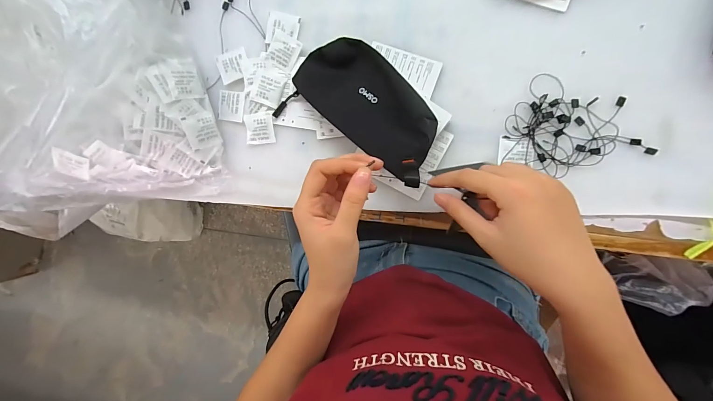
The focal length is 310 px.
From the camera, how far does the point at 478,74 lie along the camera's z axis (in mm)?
371

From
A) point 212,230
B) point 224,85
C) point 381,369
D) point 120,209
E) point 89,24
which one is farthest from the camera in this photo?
point 212,230

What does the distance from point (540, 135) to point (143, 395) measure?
1856 mm

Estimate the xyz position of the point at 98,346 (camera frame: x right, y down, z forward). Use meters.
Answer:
(-1.270, 0.719, 1.518)

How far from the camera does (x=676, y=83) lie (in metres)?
0.335

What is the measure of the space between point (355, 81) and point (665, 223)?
389mm

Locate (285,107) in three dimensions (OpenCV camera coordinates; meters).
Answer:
(-0.094, -0.124, 0.410)

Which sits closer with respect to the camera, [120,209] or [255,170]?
[255,170]

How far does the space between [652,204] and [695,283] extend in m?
0.282

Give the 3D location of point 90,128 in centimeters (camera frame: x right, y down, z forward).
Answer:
(-32.1, -8.7, 37.2)

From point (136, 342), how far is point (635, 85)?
188.4cm

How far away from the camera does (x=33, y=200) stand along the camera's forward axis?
446 mm

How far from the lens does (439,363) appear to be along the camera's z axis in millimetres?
265

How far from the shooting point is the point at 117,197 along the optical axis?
45.5 centimetres

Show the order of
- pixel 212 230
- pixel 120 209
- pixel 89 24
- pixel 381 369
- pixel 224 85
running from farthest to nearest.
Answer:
pixel 212 230 → pixel 120 209 → pixel 224 85 → pixel 89 24 → pixel 381 369

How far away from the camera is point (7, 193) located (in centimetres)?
45.1

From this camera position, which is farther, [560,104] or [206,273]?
[206,273]

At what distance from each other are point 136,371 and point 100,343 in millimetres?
277

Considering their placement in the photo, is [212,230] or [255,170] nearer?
[255,170]

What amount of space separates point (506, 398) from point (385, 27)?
1.313 feet

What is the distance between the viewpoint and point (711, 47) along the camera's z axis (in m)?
0.325

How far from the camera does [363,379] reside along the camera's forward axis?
25.0cm

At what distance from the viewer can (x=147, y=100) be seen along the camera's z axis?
376 millimetres
